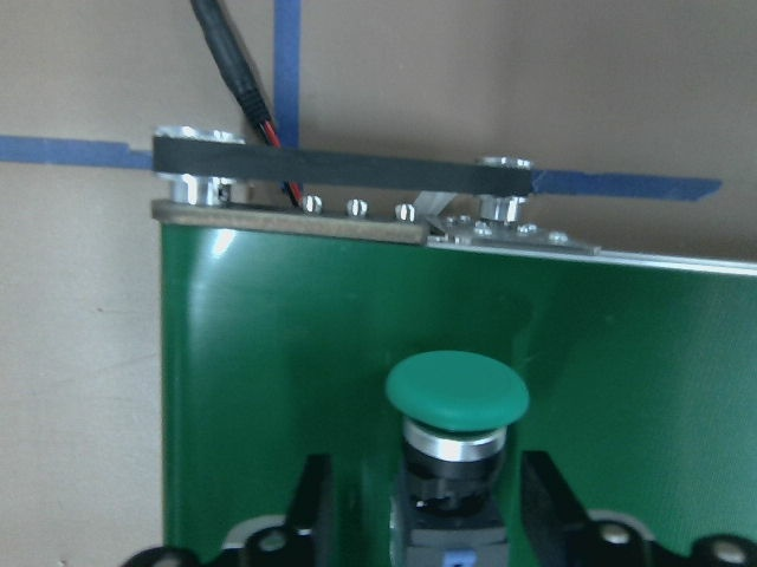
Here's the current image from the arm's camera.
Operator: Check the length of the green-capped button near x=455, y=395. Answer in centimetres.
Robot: In real life, the green-capped button near x=455, y=395 is about 4.0 centimetres long.
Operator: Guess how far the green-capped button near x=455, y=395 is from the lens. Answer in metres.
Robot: The distance from the camera to the green-capped button near x=455, y=395 is 0.149 metres.
